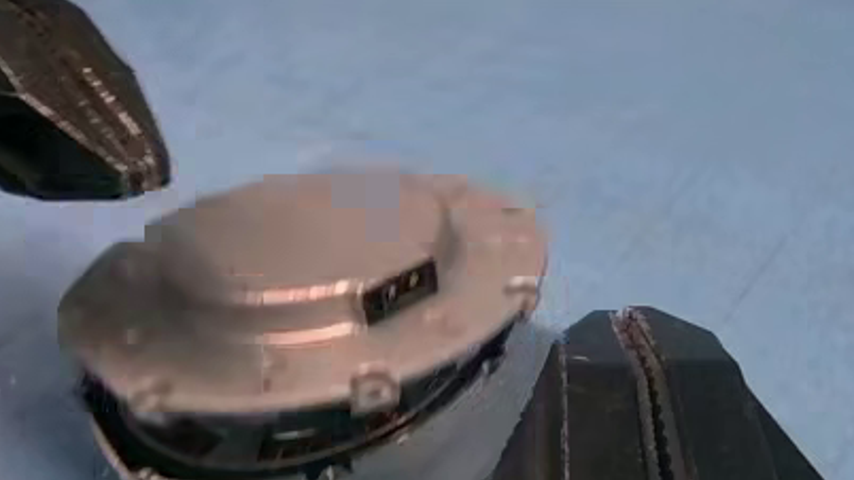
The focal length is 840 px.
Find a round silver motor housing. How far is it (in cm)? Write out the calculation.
Position in the image: (311, 353)
Edge pixels: (99, 443), (539, 281)
Apparent span = sqrt((539 - 99)^2 + (443 - 281)^2) = 469 px
Actual span: about 9.0 cm
Distance from the camera = focal length * actual span / apparent span = 840 * 9.0 / 469 = 16.1 cm
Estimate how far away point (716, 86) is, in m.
0.306
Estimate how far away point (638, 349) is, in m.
0.083
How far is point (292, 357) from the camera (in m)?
0.148
